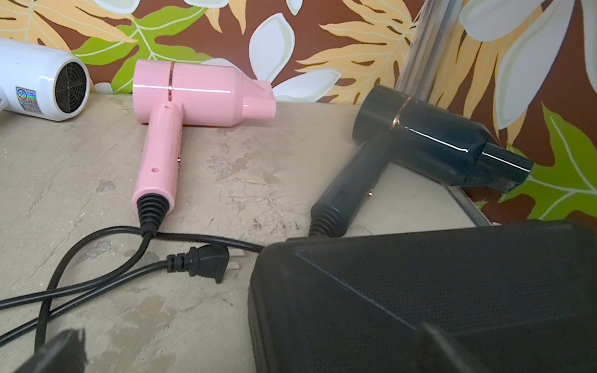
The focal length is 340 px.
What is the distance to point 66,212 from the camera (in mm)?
255

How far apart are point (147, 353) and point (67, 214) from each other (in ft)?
0.441

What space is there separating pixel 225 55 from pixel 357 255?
0.365m

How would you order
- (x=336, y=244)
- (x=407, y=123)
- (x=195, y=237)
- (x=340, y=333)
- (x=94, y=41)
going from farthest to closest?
(x=94, y=41) → (x=407, y=123) → (x=195, y=237) → (x=336, y=244) → (x=340, y=333)

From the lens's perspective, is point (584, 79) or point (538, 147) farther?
point (538, 147)

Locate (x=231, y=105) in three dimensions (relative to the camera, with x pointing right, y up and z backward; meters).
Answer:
(-0.075, 0.084, -0.361)

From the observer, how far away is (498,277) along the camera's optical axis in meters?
0.206

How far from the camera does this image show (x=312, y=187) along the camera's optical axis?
0.341m

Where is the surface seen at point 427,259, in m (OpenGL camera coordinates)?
(0.069, -0.037, -0.205)

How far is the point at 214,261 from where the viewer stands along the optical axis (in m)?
0.231

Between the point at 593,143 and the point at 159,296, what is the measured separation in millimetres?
370

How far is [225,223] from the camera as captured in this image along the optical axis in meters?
0.282

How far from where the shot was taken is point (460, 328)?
6.97 inches

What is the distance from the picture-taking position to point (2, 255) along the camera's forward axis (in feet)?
0.710

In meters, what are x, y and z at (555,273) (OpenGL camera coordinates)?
(0.139, -0.043, -0.217)

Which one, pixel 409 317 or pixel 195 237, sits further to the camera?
pixel 195 237

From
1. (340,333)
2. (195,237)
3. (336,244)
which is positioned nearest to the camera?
(340,333)

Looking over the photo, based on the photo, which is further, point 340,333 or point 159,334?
point 159,334

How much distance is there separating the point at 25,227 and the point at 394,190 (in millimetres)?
328

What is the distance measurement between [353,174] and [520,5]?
0.262 metres

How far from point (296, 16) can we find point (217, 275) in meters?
0.355

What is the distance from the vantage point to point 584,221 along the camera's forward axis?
0.339m

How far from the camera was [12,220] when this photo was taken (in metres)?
0.238
